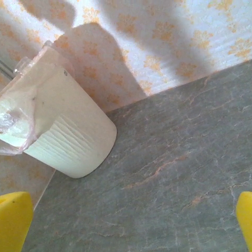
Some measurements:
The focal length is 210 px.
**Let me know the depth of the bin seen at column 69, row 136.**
About 519 millimeters

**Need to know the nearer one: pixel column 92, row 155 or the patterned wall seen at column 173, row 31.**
The patterned wall seen at column 173, row 31

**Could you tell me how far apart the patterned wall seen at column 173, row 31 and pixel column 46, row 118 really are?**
About 366 millimeters

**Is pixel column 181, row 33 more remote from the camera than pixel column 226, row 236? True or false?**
True

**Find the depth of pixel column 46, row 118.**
About 475 millimeters

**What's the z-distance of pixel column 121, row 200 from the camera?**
About 455 millimeters

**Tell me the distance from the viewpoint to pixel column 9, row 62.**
About 759 millimeters

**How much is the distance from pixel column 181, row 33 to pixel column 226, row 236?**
About 430 millimeters

